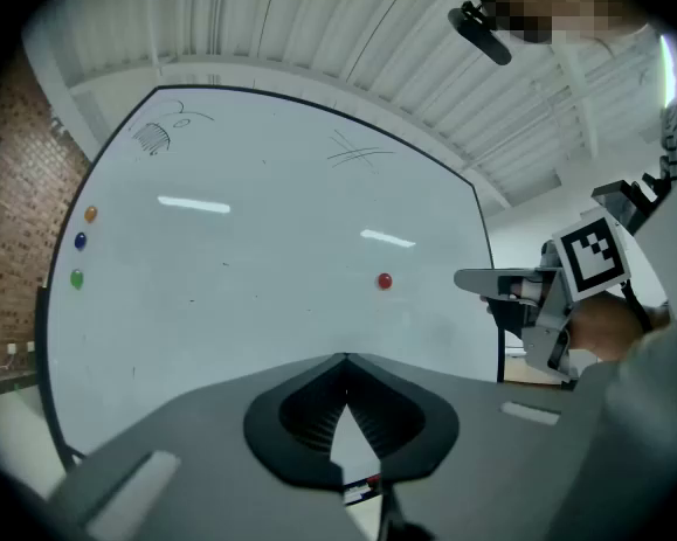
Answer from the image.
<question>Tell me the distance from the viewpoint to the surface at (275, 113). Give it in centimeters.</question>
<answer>Roughly 32.9 cm.</answer>
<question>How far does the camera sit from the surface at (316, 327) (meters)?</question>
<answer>That's 0.266 m.</answer>
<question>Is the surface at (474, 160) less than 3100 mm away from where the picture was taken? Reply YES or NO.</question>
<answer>YES</answer>
